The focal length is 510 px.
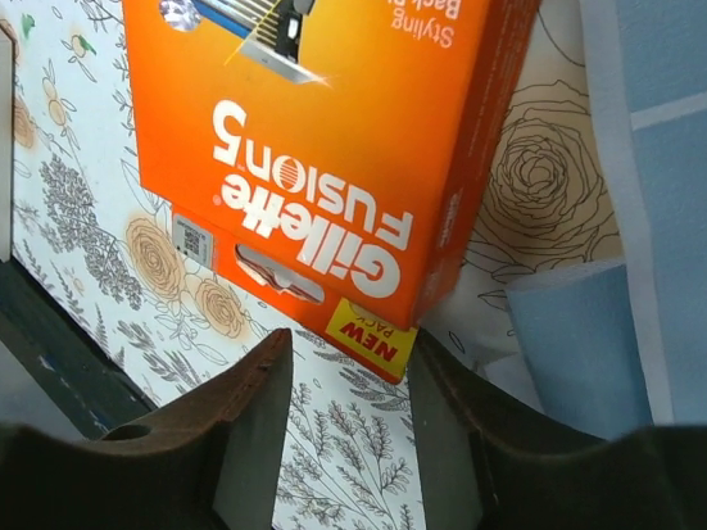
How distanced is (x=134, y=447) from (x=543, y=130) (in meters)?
0.097

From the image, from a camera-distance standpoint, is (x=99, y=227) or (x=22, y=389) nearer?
(x=99, y=227)

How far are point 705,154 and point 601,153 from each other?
0.053 feet

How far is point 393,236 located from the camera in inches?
4.37

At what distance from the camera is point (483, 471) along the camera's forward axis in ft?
0.198

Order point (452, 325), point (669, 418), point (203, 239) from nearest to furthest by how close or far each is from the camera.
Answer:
point (669, 418) → point (452, 325) → point (203, 239)

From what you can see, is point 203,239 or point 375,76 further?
point 203,239

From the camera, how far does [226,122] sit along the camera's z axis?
129 millimetres

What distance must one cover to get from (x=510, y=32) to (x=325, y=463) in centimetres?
17.6

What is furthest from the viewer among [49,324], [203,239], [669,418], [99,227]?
[49,324]

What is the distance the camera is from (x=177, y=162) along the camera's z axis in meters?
0.145

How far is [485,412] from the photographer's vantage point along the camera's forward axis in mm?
85

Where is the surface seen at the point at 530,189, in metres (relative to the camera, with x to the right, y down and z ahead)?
(0.040, -0.017, 0.114)

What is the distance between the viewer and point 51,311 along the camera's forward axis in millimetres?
330

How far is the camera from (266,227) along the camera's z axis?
0.135m

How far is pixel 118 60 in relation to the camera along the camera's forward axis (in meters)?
0.183

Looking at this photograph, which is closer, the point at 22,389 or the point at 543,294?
the point at 543,294

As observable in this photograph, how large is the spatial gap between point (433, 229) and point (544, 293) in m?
0.031

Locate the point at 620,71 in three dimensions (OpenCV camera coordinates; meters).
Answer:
(0.045, -0.032, 0.084)

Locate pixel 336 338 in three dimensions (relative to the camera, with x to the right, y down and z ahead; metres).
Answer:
(-0.005, 0.021, 0.146)

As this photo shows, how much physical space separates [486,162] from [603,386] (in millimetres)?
59

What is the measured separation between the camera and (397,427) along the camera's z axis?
17.4cm

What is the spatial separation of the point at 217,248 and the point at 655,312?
124 mm
